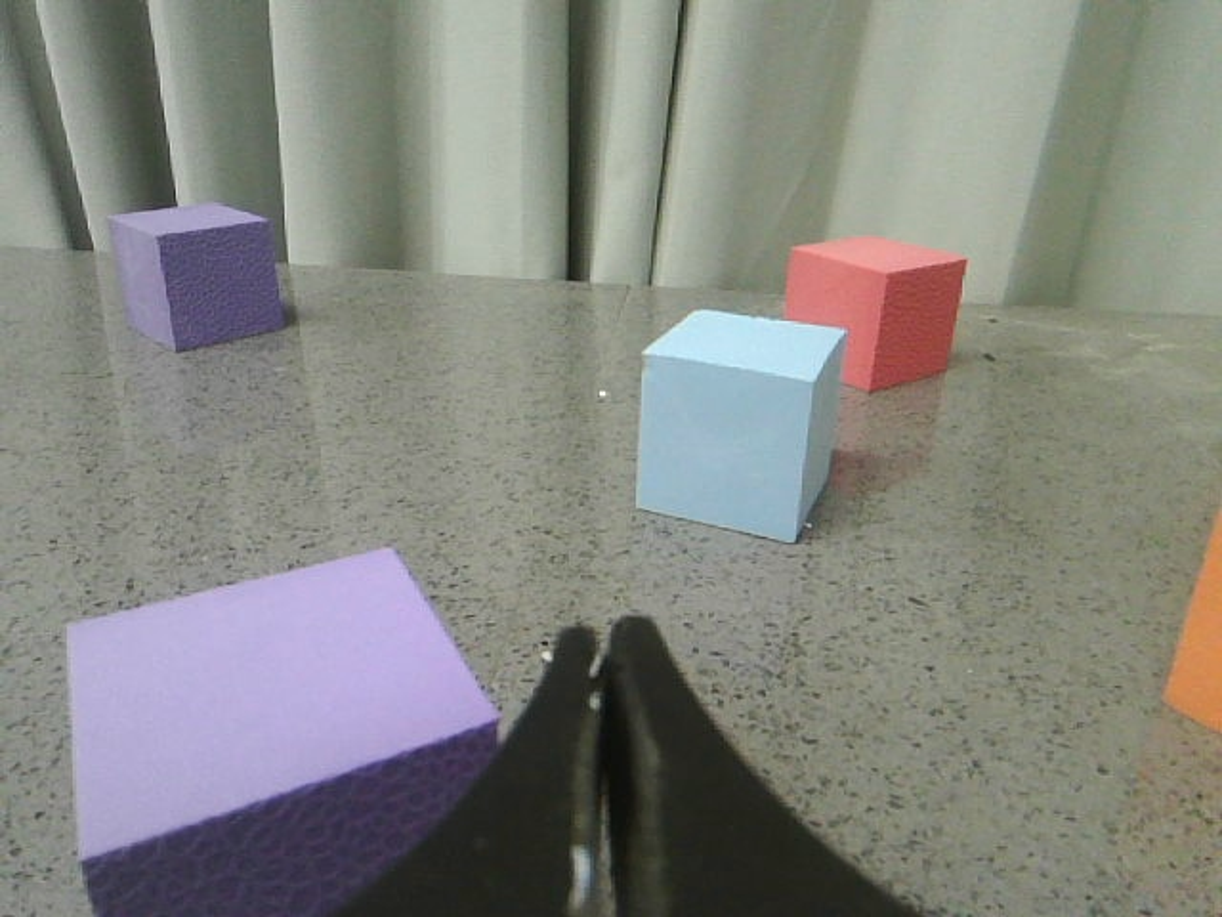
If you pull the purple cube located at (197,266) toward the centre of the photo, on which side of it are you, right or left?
right
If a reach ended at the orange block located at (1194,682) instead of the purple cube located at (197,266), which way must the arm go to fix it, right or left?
left
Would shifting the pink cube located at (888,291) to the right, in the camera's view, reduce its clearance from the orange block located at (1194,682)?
yes
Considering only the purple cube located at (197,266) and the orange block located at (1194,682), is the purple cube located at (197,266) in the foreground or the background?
the background
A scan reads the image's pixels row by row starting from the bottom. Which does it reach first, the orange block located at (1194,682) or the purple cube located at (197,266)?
the orange block
